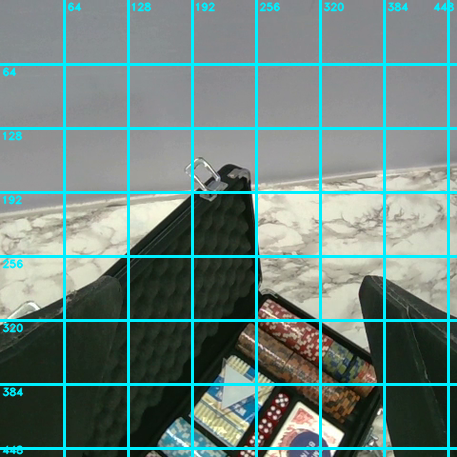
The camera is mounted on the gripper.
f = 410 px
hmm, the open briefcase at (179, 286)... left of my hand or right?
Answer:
left
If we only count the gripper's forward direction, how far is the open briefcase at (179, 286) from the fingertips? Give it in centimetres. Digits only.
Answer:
15.2
